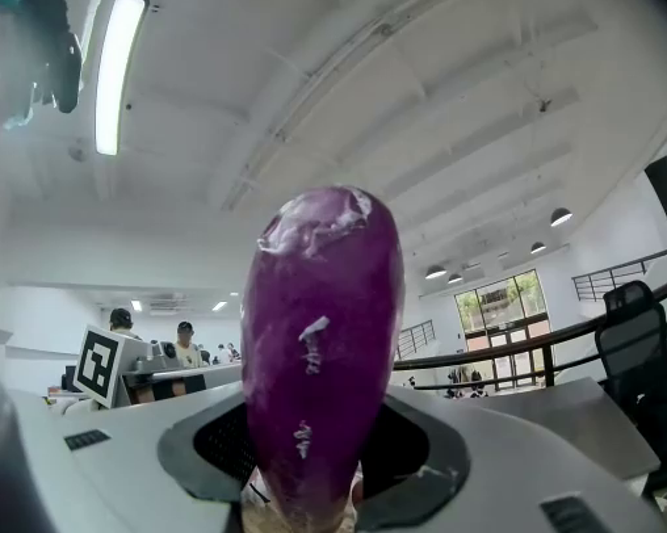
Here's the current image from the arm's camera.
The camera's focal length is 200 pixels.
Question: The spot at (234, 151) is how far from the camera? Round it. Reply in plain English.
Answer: The distance from the camera to the spot at (234, 151) is 175 cm.

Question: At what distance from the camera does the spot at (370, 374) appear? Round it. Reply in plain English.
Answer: In this image, the depth of the spot at (370, 374) is roughly 7 cm.

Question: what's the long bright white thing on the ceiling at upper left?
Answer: a strip light

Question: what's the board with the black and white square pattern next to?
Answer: It's next to the desk on the left, where the people are.

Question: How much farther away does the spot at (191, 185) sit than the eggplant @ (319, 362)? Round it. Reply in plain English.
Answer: In this image, the spot at (191, 185) is behind the eggplant @ (319, 362) by roughly 190 cm.

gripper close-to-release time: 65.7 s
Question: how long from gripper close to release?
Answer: It took 65.7 s from close to release.

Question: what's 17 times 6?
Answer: 102

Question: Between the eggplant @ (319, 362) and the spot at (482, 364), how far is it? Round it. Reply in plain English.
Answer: The segment joining the spot at (482, 364) and the eggplant @ (319, 362) has a length of 805 cm.

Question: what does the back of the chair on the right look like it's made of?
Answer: It looks like black mesh.

